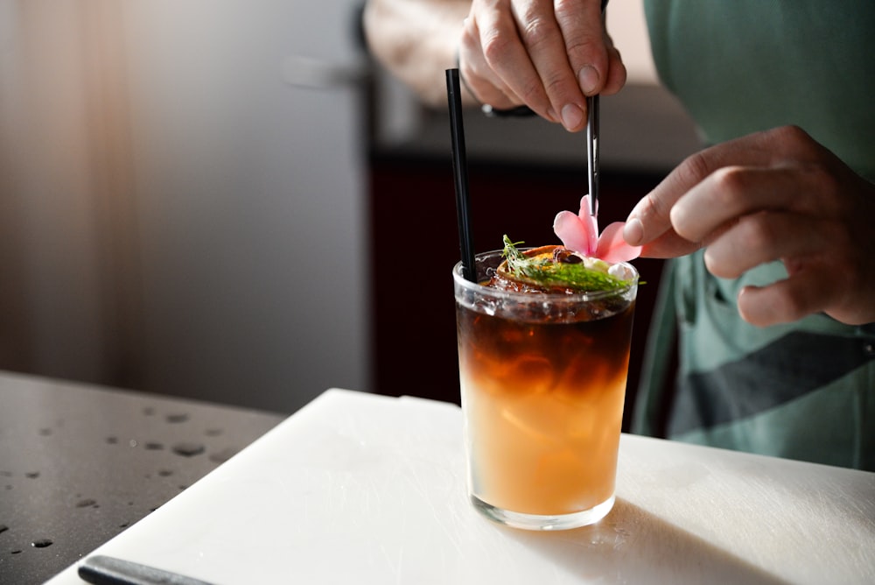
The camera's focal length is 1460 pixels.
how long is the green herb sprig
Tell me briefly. Roughly 2.3 inches.
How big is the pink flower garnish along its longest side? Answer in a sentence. It comes to about 1.7 inches.
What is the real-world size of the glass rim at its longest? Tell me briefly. Probably 3.3 inches.
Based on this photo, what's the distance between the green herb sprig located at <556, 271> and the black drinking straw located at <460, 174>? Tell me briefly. About 2.8 inches apart.
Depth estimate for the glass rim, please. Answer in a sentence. Its depth is about 26.2 inches.
